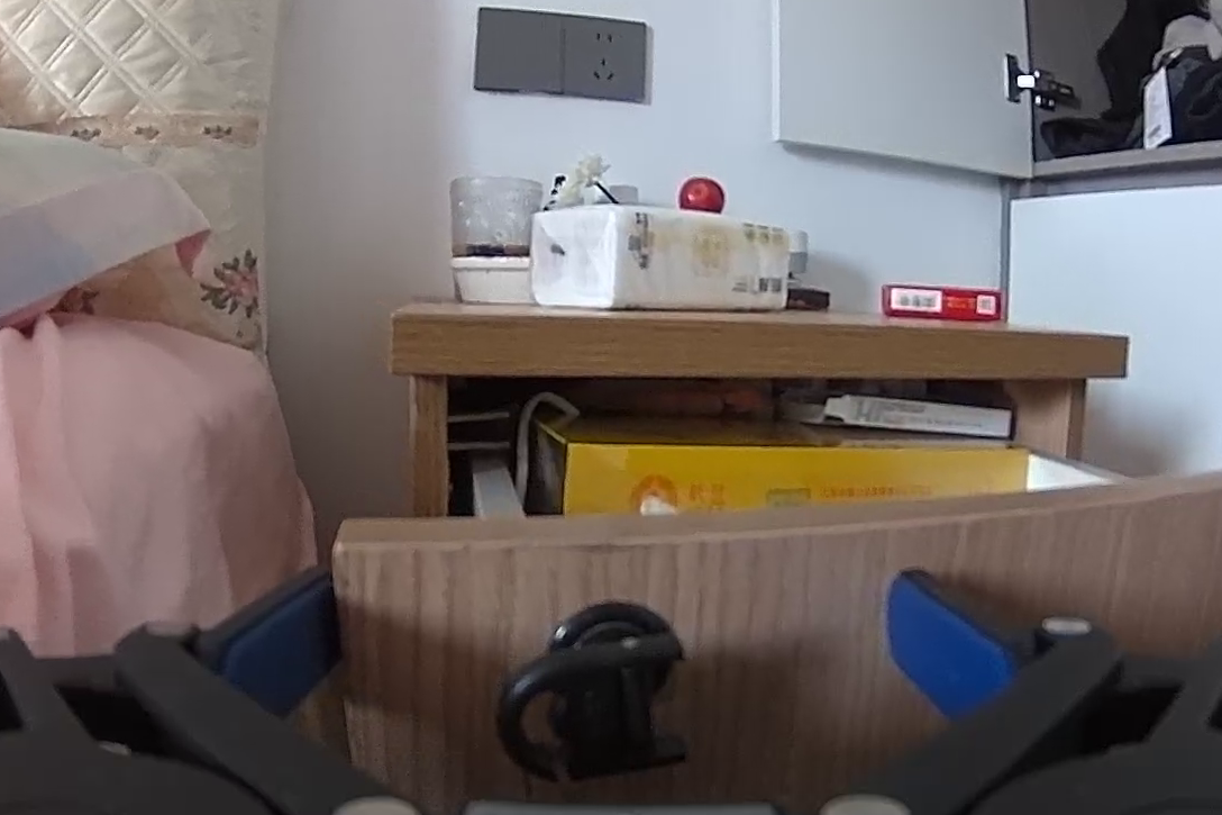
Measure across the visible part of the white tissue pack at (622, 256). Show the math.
Physical size ~ 15.6 cm
Edges: (532, 255), (787, 260)
Size in pixels = sqrt((787 - 532)**2 + (260 - 255)**2) = 255 px
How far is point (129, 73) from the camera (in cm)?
53.3
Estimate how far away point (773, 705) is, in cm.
14.0
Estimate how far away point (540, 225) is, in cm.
49.0
